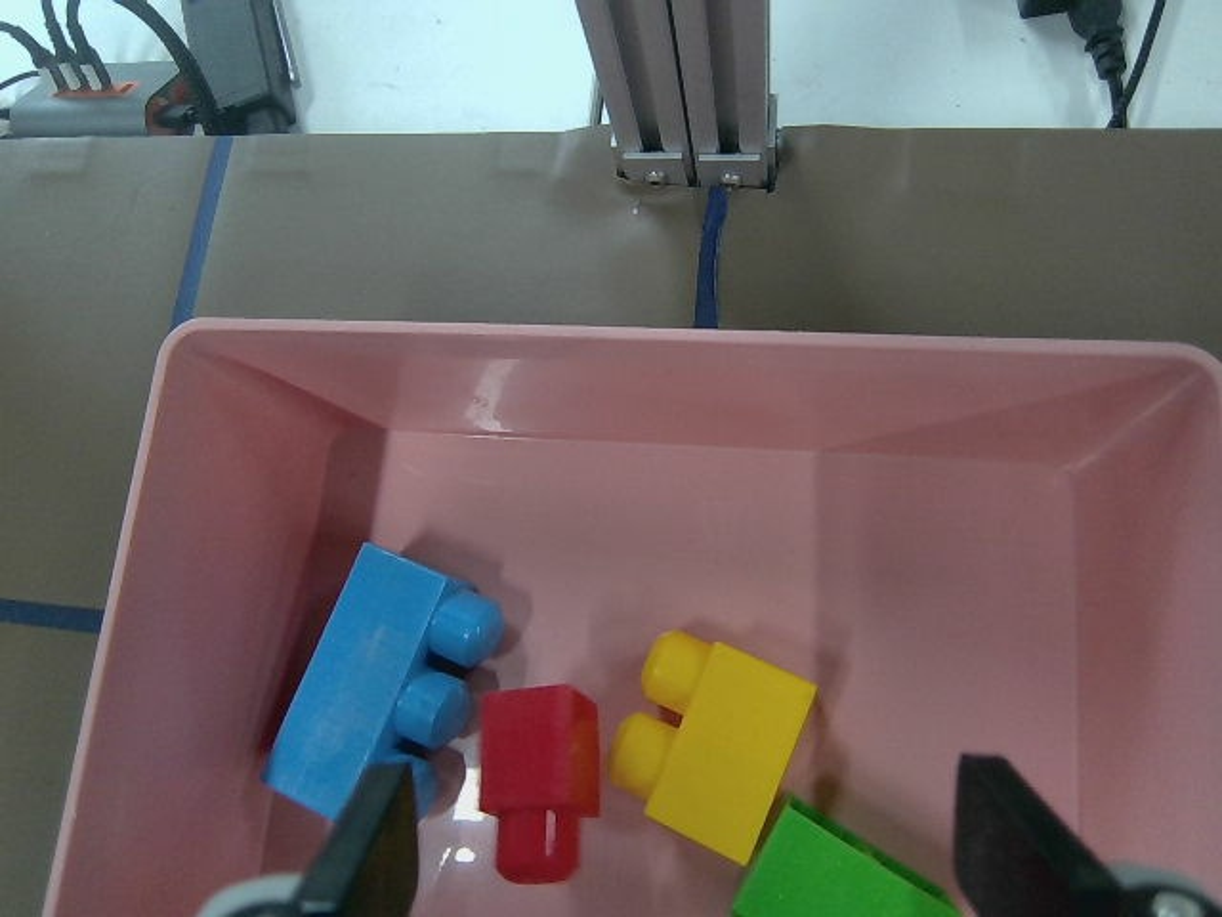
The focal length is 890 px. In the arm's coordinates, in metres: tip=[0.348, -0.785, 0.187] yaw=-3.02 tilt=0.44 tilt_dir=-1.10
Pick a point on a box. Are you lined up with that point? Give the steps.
Box: at (965, 533)
Where the gripper would land: (724, 760)
Error right in the image ≈ 0.092 m
Error up in the image ≈ 0.079 m
Image right, in the arm's axes = (cos(yaw), sin(yaw)) = (cos(-3.02), sin(-3.02)) = (-0.993, -0.121)
Image up, in the arm's axes = (-sin(yaw), cos(yaw)) = (0.121, -0.993)
Move = error right × image right + error up × image up = 0.092 × (-0.993, -0.121) + 0.079 × (0.121, -0.993) = (-0.082, -0.090) m
Target = tip + move = (0.348, -0.785) + (-0.082, -0.090) = (0.266, -0.875) m
Distance to move = √((-0.082)² + (-0.090)²) = 0.122 m
Lined up (within 0.02 m)? 0.122 ≥ 0.02, so no
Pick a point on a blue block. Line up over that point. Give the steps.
Blue block: at (371, 696)
Where the gripper would land: (724, 760)
Error right in the image ≈ -0.125 m
Error up in the image ≈ 0.023 m
Image right, in the arm's axes = (cos(yaw), sin(yaw)) = (cos(-3.02), sin(-3.02)) = (-0.993, -0.121)
Image up, in the arm's axes = (-sin(yaw), cos(yaw)) = (0.121, -0.993)
Move = error right × image right + error up × image up = -0.125 × (-0.993, -0.121) + 0.023 × (0.121, -0.993) = (0.127, -0.008) m
Target = tip + move = (0.348, -0.785) + (0.127, -0.008) = (0.475, -0.793) m
Distance to move = √(0.127² + (-0.008)²) = 0.127 m
Already lined up (within 0.02 m)? 0.127 ≥ 0.02, so no
